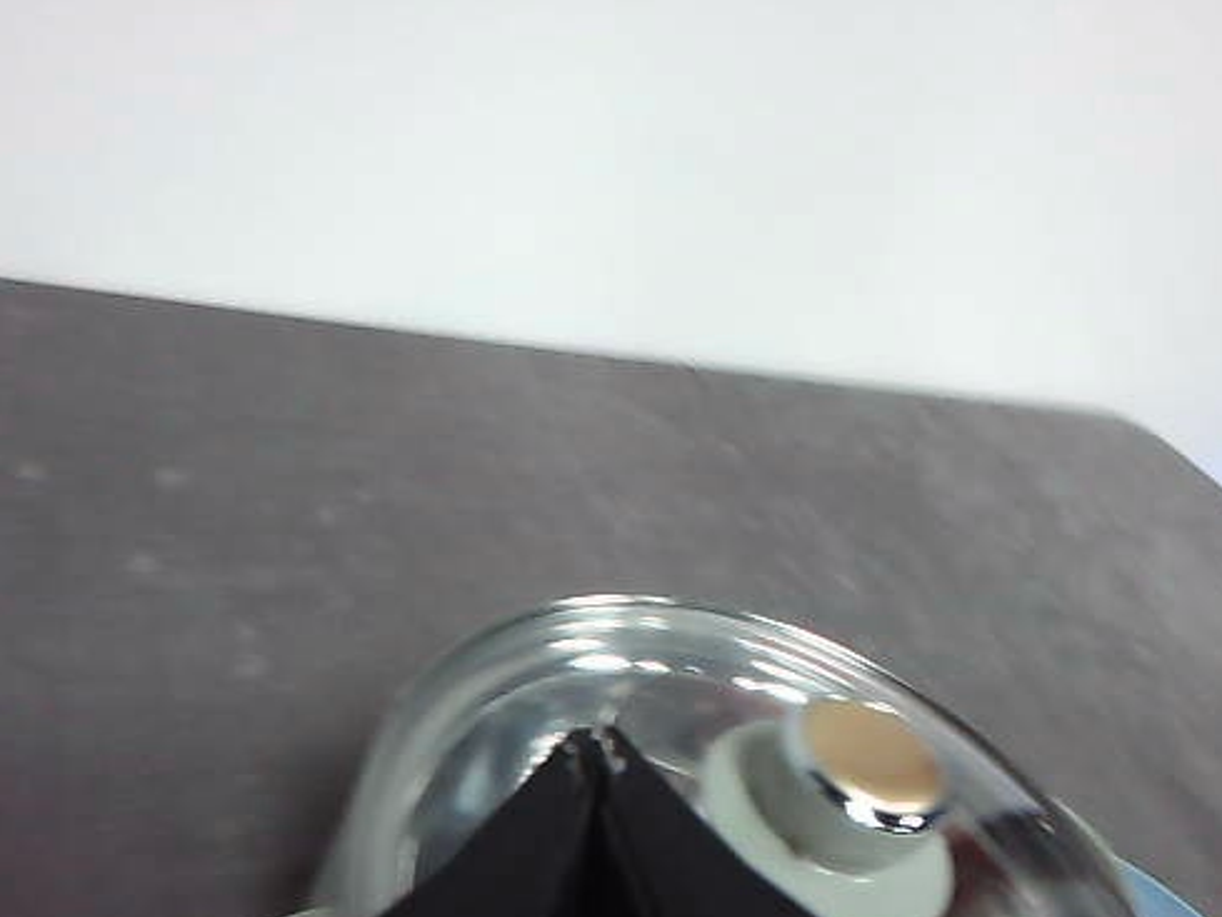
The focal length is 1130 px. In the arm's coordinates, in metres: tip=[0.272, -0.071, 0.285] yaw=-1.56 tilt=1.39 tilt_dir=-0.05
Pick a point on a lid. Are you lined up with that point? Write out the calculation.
Lid: at (601, 688)
Where the gripper would land if lowered vertically: below the picture
Gap right in the picture ~ 0.046 m
Gap up in the picture ~ 0.194 m
Picture right, in the arm's axes = (cos(yaw), sin(yaw)) = (cos(-1.56), sin(-1.56)) = (0.011, -1.000)
Picture up, in the arm's axes = (-sin(yaw), cos(yaw)) = (1.000, 0.011)
Move = gap right * picture right + gap up * picture up = 0.046 * (0.011, -1.000) + 0.194 * (1.000, 0.011) = (0.195, -0.044) m
Goal = tip + move = (0.272, -0.071) + (0.195, -0.044) = (0.467, -0.115) m
Distance to move = sqrt(0.195**2 + (-0.044)**2) = 0.200 m
Lined up (within 0.02 m)? 0.200 >= 0.02, so no
